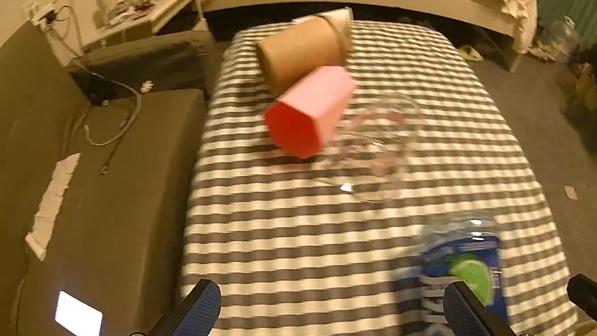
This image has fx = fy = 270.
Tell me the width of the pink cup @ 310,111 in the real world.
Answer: about 5.8 cm
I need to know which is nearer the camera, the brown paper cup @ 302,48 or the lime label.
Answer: the lime label
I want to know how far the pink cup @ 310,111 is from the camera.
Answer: about 22.1 cm
